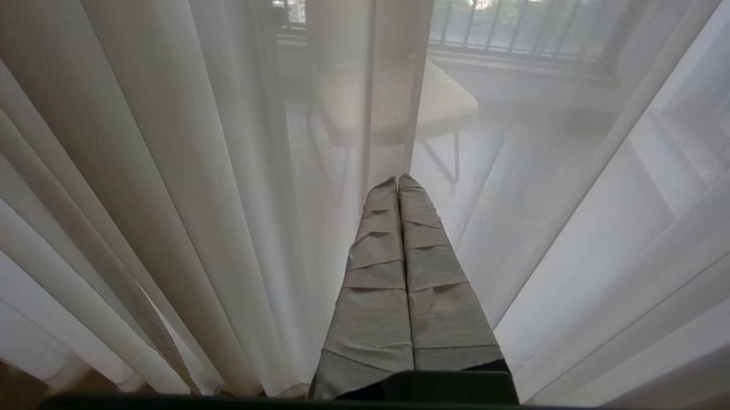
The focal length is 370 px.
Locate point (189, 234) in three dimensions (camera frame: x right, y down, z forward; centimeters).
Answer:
(-25.9, 3.8, 54.0)

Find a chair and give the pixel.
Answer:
(399,102)

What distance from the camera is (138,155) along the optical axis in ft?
1.408

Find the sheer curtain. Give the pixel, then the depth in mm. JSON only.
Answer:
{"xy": [171, 171], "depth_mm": 451}

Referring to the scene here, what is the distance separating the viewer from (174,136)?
0.416 meters

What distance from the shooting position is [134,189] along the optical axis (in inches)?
18.27

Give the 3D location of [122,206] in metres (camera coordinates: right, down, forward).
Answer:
(-0.320, -0.003, 0.481)

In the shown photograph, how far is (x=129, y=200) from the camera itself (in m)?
0.477

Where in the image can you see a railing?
[513, 28]

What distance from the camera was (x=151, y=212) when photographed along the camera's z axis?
49.7 centimetres

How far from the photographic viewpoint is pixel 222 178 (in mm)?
478

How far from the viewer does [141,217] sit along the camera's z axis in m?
0.502

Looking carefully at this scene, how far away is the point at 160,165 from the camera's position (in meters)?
0.443
